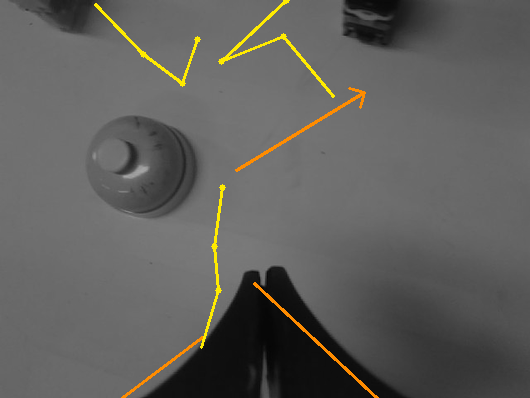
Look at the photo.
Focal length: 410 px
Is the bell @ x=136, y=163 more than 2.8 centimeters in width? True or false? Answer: True.
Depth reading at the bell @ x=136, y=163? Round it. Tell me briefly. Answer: That's 24 centimeters.
